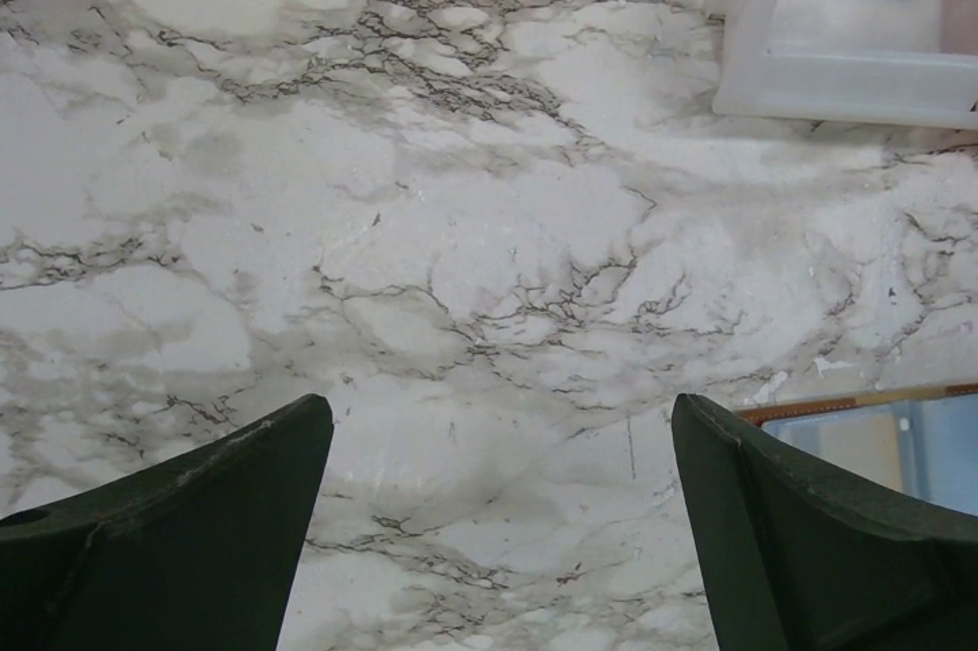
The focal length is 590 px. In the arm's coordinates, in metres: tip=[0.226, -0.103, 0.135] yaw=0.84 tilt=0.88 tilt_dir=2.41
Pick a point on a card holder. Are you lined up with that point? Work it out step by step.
Card holder: pixel (974, 446)
Spot straight below the gripper: (514, 377)
Gap right in the image ≈ 0.208 m
Gap up in the image ≈ -0.031 m
Image right, in the arm's axes = (cos(yaw), sin(yaw)) = (cos(0.84), sin(0.84)) = (0.667, 0.745)
Image up, in the arm's axes = (-sin(yaw), cos(yaw)) = (-0.745, 0.667)
Move = gap right × image right + gap up × image up = 0.208 × (0.667, 0.745) + (-0.031) × (-0.745, 0.667) = (0.162, 0.134) m
Target = tip + move = (0.226, -0.103) + (0.162, 0.134) = (0.388, 0.031) m
Distance to move = √(0.162² + 0.134²) = 0.210 m
Lined up (within 0.02 m)? 0.210 ≥ 0.02, so no
